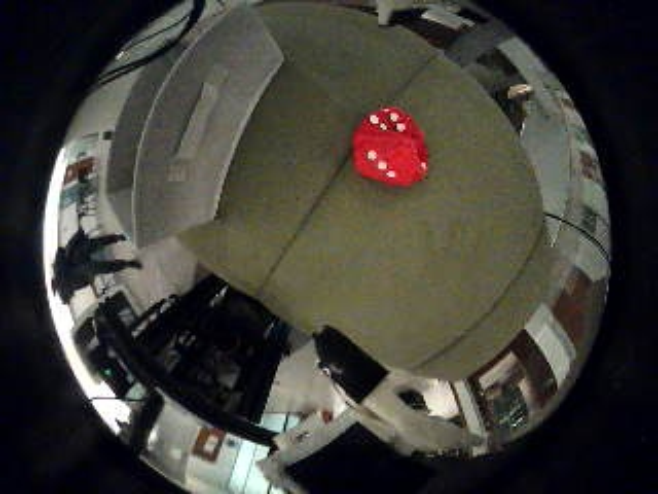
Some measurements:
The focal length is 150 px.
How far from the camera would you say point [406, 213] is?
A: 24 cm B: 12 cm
A
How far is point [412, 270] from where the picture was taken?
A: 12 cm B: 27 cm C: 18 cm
B
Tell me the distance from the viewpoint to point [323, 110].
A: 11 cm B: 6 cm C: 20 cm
C
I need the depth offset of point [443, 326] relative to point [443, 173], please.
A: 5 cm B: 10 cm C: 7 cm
B
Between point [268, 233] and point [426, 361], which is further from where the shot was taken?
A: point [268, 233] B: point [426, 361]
B
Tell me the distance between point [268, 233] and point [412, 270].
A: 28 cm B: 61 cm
A
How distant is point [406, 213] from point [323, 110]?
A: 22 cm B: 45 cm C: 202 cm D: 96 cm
A
